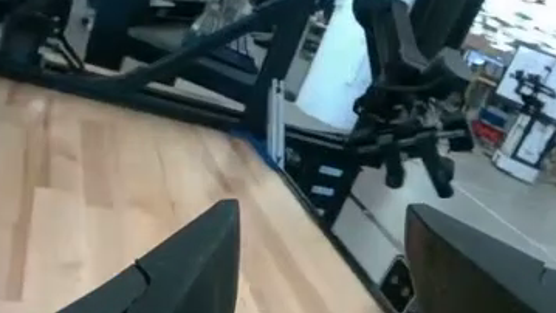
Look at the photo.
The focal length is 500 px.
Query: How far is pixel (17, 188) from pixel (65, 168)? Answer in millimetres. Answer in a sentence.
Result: The Euclidean distance from pixel (17, 188) to pixel (65, 168) measures 63 mm.
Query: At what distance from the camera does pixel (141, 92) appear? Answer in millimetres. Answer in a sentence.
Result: Pixel (141, 92) has a depth from the camera of 790 mm.
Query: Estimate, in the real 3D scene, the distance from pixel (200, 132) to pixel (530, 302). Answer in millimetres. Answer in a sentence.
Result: The real-world distance between pixel (200, 132) and pixel (530, 302) is approximately 727 mm.
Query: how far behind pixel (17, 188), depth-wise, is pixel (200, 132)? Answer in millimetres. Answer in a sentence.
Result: The front-to-back separation from pixel (17, 188) back to pixel (200, 132) is 351 mm.
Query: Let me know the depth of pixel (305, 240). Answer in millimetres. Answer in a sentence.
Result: Seen from the camera, pixel (305, 240) lies at a depth of 559 mm.
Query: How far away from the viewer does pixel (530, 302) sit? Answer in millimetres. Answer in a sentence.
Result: Pixel (530, 302) lies at roughly 65 mm from the camera.
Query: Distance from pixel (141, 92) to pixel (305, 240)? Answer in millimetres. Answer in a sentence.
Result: The distance separating pixel (305, 240) and pixel (141, 92) is roughly 390 mm.
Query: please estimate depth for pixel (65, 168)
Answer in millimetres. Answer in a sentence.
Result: Judging by eye, pixel (65, 168) is 481 mm from the camera.
